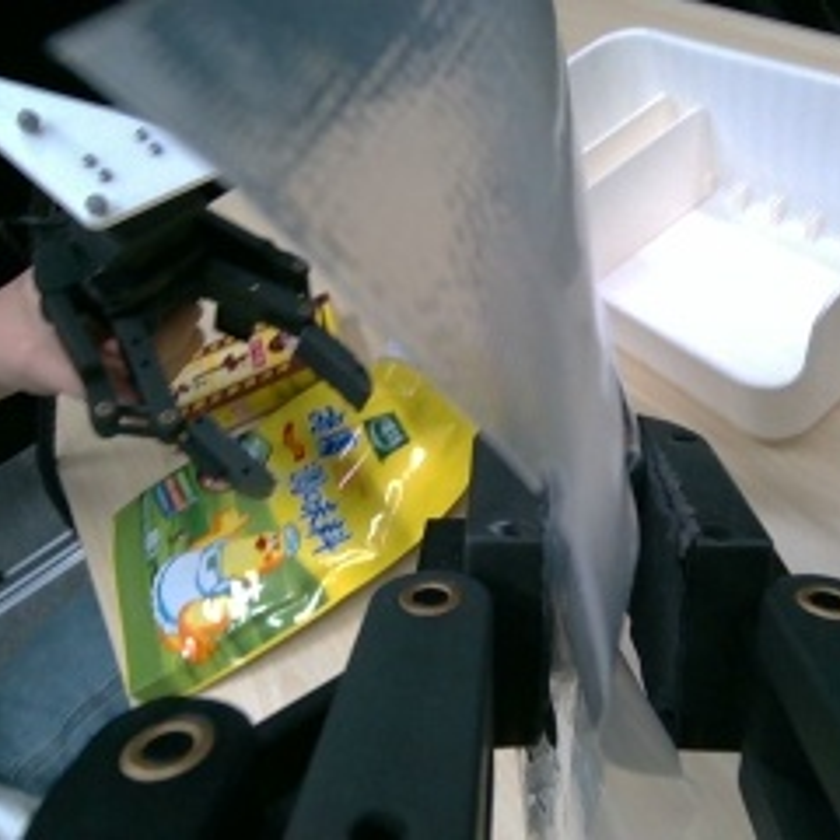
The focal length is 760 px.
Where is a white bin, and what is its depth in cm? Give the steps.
Location: (789, 180)
Edges: (713, 404), (796, 67)
Size in the image = √((796 - 713)² + (404 - 67)²) = 347 px
True size ≈ 17.1 cm
Depth = focal length × true size / size in the image = 760 × 17.1 / 347 = 37.5 cm
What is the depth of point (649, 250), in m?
0.449
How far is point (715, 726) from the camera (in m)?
0.081
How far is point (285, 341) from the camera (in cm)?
45.6
